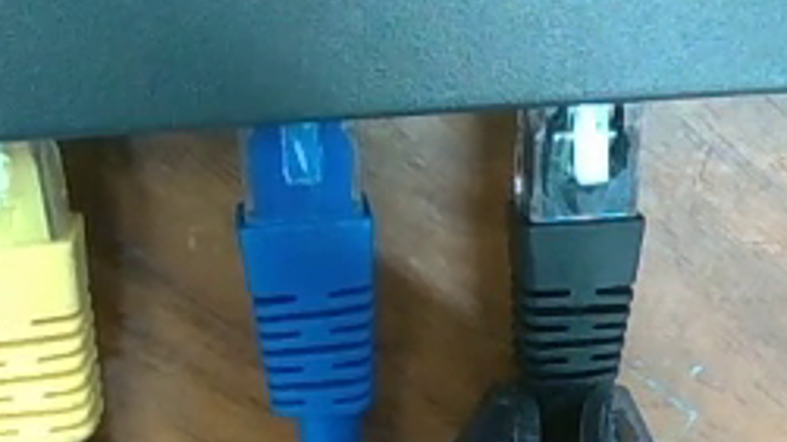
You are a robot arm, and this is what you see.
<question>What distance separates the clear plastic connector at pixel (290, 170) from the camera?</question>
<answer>4.8 inches</answer>
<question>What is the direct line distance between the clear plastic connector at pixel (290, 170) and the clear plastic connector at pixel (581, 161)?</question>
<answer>1.1 inches</answer>
